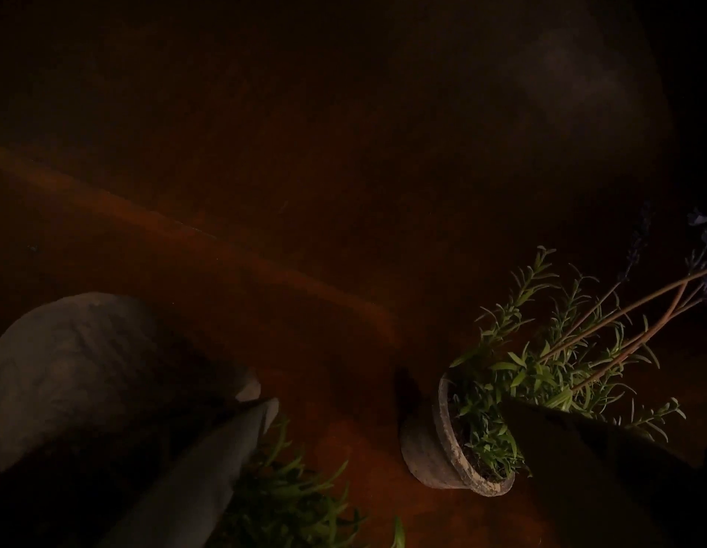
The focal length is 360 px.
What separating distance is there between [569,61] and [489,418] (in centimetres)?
23.8

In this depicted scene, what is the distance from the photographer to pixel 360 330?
0.328m

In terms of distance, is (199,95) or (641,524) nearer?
(641,524)

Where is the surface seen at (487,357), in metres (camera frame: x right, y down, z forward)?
(0.092, 0.057, 0.235)

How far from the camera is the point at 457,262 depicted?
0.337 meters

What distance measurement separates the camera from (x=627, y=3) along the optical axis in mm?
176

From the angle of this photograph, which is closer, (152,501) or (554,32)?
(152,501)

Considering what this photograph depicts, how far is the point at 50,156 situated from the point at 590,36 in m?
0.341

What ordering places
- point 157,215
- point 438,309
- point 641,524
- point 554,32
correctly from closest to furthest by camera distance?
point 641,524
point 554,32
point 157,215
point 438,309

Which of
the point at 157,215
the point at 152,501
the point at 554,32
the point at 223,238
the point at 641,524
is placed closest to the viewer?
the point at 641,524

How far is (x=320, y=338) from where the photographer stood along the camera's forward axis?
28.7 cm

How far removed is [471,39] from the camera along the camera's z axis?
0.643ft

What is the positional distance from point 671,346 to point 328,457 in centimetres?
40.5

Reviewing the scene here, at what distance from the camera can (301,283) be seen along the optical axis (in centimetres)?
31.2

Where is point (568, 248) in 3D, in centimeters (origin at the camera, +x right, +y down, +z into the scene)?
(21.9, -2.9, 34.4)

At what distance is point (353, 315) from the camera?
33.4 cm

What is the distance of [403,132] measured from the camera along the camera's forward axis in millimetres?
235

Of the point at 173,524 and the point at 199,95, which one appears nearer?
the point at 173,524

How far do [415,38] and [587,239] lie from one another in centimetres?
26.7

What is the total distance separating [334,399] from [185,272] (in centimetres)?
13.6

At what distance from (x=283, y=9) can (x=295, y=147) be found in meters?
0.078

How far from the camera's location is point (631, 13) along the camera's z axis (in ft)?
0.591

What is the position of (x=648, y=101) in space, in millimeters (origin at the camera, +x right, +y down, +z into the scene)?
(218, -134, 228)
